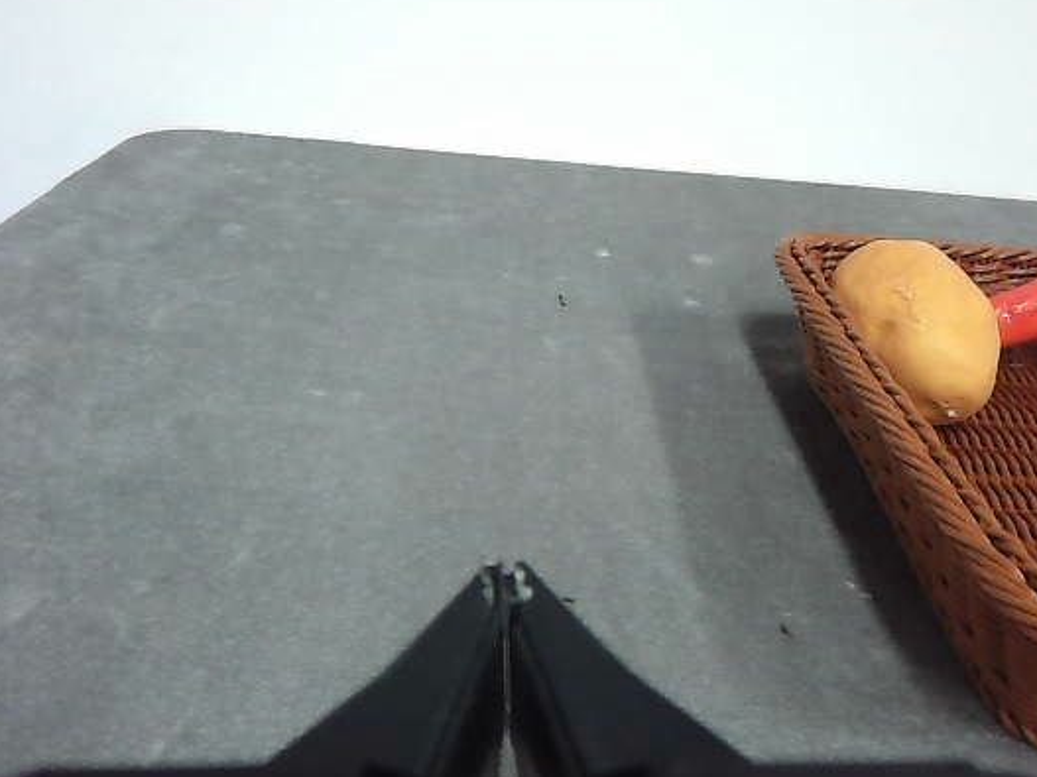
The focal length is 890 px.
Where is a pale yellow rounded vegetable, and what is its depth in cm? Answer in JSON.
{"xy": [927, 321], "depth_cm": 36.7}
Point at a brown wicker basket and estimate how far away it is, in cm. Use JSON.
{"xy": [1000, 478], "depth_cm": 36.5}
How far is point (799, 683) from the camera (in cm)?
28.2
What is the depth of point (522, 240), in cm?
58.7
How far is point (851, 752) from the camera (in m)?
0.262
